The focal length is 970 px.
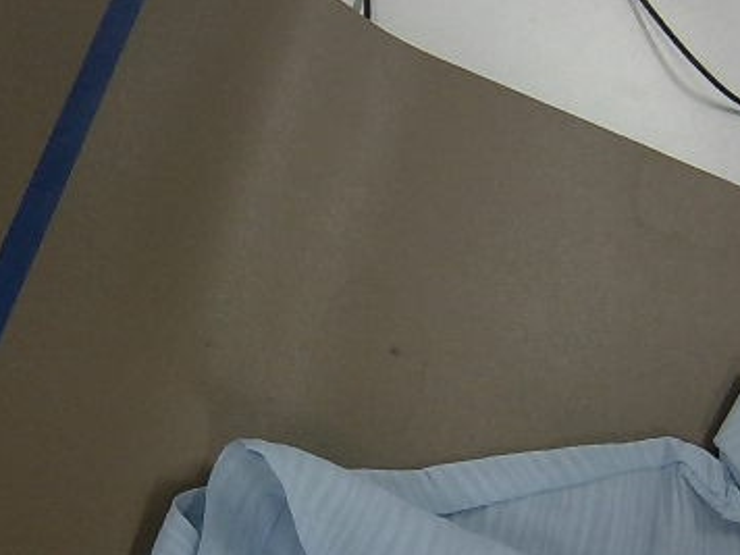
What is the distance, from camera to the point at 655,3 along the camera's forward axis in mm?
549

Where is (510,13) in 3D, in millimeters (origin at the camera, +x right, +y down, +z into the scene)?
(75, -141, 512)

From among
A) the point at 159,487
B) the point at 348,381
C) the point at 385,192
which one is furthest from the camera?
the point at 385,192

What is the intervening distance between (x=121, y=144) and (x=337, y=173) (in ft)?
0.234

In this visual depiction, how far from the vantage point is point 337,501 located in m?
0.291

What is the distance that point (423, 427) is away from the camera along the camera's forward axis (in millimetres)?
310

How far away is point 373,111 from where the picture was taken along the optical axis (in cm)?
34.2

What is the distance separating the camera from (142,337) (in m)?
0.290

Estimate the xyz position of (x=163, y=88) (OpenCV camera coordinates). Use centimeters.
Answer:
(-6.8, -6.2, 31.8)

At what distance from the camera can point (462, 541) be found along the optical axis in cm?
30.0

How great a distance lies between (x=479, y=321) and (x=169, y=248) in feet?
0.347

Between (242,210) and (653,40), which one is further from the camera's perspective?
(653,40)

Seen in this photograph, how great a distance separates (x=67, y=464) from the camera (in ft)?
0.892

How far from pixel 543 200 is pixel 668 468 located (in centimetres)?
10.4

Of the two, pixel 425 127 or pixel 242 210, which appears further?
pixel 425 127

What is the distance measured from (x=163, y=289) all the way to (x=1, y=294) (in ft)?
0.150

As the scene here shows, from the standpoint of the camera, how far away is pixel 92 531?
0.880 feet

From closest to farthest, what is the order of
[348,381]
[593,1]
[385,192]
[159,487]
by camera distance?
[159,487]
[348,381]
[385,192]
[593,1]

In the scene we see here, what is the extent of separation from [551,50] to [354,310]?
0.259 metres

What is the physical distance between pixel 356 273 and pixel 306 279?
17 mm

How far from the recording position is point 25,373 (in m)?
0.276

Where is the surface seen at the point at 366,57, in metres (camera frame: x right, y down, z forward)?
(-0.001, -0.079, 0.348)

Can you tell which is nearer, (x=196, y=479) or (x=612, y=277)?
(x=196, y=479)
